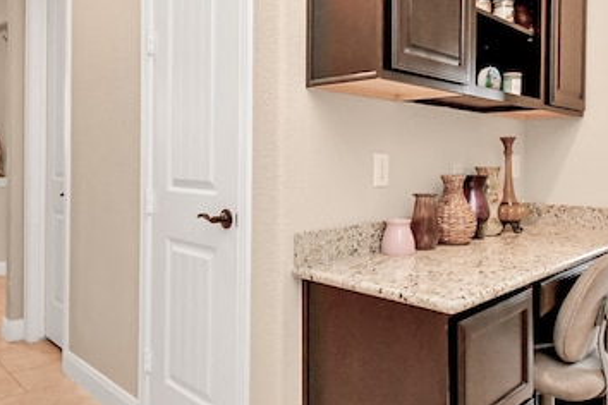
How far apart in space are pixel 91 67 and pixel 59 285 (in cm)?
144

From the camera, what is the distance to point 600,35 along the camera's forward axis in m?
2.60

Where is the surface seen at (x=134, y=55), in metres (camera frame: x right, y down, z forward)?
(-0.72, -0.64, 2.48)

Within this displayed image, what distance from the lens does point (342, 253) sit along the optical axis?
1873 mm

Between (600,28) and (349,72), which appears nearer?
(349,72)

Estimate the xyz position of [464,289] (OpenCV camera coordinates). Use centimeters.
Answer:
(43, 23, 145)

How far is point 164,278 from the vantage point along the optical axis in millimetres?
2337

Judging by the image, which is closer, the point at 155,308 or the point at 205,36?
the point at 205,36

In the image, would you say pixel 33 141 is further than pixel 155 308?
Yes

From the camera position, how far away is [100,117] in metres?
2.80

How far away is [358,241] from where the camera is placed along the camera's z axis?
192 centimetres

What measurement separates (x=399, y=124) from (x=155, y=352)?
1.36 m

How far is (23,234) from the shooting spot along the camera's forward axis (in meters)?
3.76

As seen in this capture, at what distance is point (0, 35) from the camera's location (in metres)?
5.89

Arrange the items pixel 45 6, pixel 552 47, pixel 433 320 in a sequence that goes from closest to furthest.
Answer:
pixel 433 320 < pixel 552 47 < pixel 45 6

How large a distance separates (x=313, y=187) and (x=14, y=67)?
2722mm

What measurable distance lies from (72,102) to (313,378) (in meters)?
2.09

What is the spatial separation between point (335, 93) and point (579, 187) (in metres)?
1.62

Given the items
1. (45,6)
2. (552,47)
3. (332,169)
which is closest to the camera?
(332,169)

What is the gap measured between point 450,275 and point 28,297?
9.91 ft

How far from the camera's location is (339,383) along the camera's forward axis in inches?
67.1

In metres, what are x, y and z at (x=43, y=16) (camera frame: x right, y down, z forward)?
(-1.58, -1.16, 3.56)

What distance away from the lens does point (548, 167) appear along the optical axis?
112 inches
